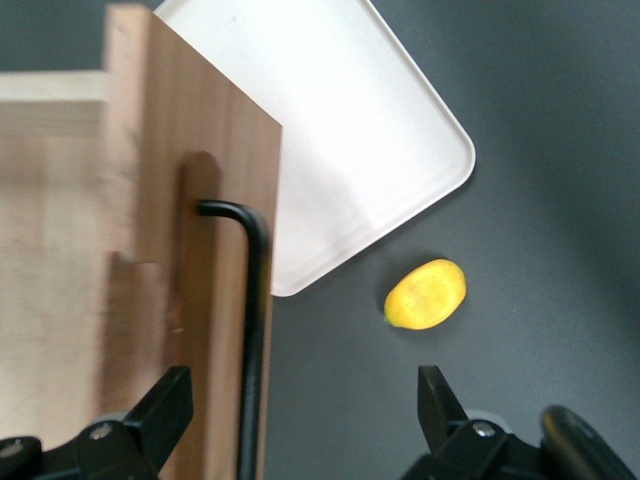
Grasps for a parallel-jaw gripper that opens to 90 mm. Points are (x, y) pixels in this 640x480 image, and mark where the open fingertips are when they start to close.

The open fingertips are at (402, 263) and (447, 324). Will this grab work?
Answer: Yes

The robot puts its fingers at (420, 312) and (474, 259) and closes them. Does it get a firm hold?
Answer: No

